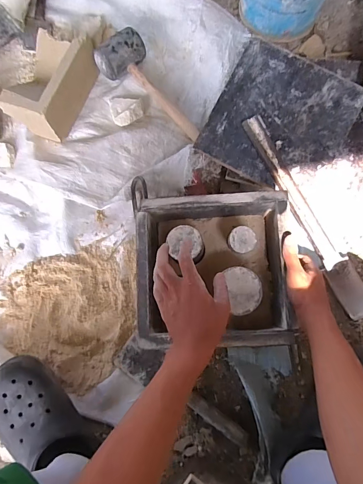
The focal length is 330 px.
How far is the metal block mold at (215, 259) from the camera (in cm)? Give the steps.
Endpoints: (225, 193), (225, 347)
True span ≈ 26.3 cm
Apparent span = 347 − 193 = 154 px
Depth = focal length × true span / apparent span = 330 × 26.3 / 154 = 56.4 cm
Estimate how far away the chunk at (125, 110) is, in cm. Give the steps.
Endpoints: (109, 110), (143, 110)
True span ≈ 7.2 cm
Apparent span = 143 − 109 = 34 px
Depth = focal length × true span / apparent span = 330 × 7.2 / 34 = 69.9 cm
